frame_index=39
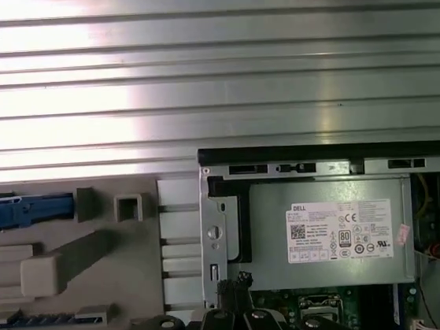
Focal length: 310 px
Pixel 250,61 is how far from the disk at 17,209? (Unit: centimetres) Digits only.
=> 29.3
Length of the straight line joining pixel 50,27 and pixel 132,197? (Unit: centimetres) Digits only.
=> 23.7
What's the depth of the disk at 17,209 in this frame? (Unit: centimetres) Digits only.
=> 23.0
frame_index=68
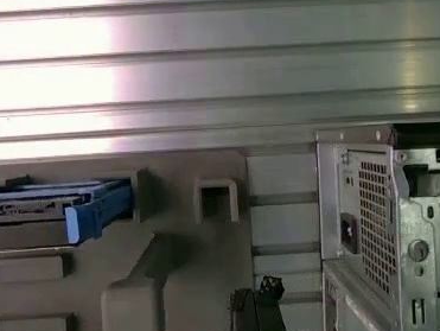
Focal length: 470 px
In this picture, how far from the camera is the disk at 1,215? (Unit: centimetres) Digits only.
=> 22.2
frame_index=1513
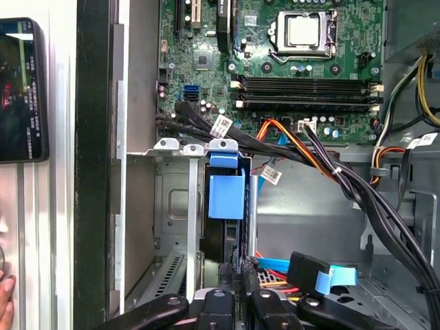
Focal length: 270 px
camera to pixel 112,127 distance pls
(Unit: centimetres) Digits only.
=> 15.1
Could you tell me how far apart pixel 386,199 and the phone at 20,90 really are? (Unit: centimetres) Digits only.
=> 40.1
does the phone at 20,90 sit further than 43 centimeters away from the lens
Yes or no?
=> no
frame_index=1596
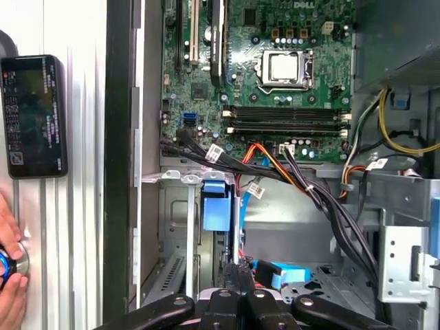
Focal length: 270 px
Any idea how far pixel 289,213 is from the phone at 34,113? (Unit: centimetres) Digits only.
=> 37.4
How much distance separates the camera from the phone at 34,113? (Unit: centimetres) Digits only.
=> 36.6
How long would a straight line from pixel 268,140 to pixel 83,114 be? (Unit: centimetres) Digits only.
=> 25.8
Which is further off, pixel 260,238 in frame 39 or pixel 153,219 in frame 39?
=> pixel 153,219 in frame 39
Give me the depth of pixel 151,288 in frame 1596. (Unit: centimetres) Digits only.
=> 27.4
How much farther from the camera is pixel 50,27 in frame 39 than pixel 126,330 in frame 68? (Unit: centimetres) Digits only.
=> 14.1
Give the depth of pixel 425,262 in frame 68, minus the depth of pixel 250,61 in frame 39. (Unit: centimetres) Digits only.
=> -17.7
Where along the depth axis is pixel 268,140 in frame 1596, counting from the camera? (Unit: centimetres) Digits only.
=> 35.1
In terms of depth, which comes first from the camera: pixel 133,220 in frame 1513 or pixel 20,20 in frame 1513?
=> pixel 133,220 in frame 1513
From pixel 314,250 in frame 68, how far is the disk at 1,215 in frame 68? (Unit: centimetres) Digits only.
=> 24.1
